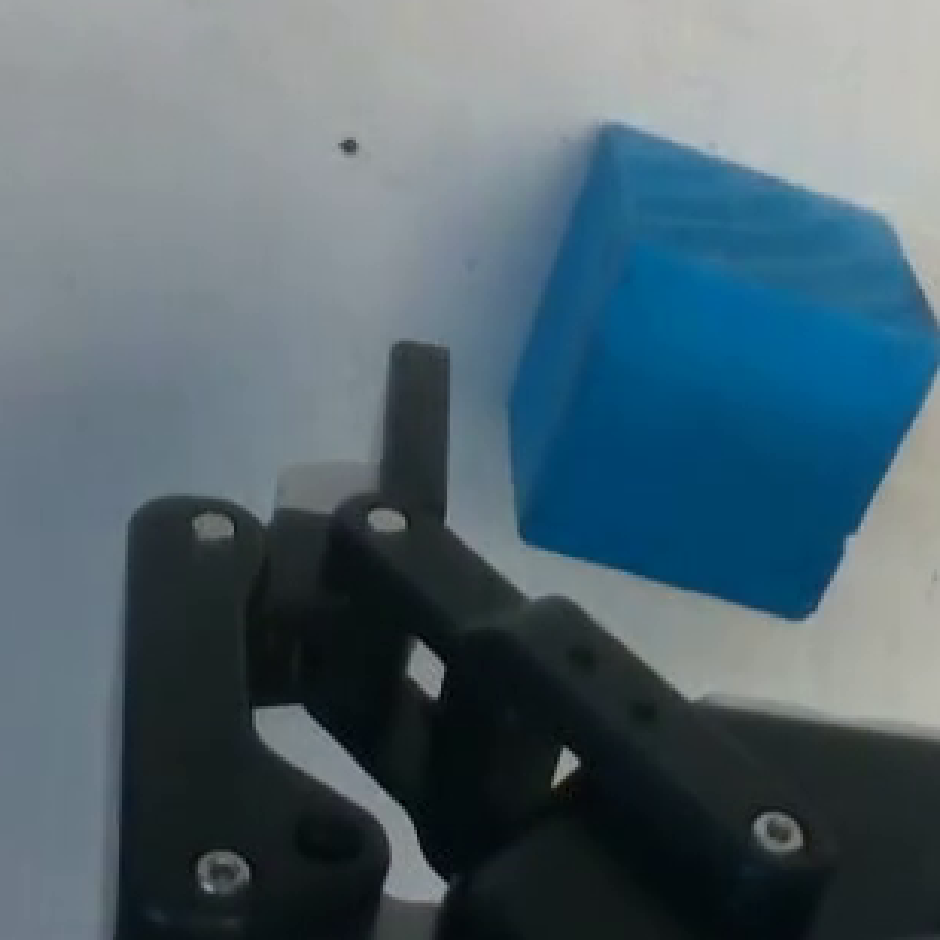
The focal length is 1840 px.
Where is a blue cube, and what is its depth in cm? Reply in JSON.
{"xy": [731, 357], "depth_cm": 25.2}
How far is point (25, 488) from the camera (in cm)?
32.5
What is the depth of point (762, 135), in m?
0.292
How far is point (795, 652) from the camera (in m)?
0.348
